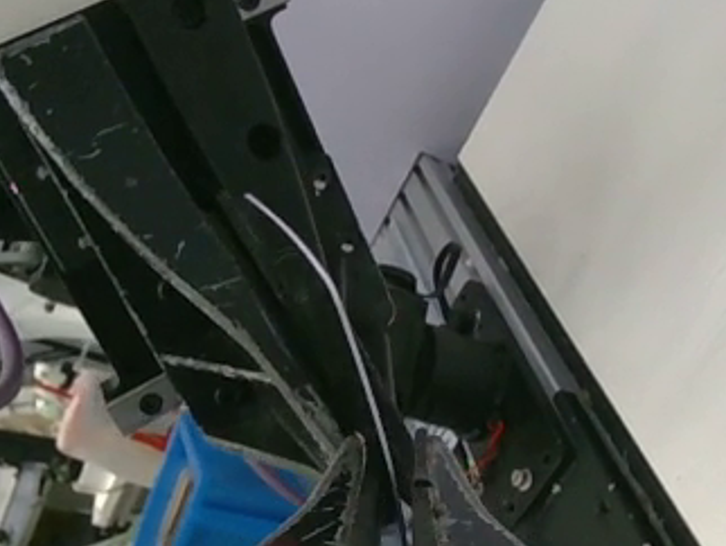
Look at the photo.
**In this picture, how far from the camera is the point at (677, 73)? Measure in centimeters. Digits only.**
52.1

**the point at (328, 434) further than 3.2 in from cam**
yep

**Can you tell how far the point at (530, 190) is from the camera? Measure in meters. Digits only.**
0.636

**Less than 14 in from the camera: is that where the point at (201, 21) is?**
yep

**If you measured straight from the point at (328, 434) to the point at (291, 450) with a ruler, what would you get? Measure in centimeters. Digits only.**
3.4

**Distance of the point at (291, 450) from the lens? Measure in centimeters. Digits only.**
19.8

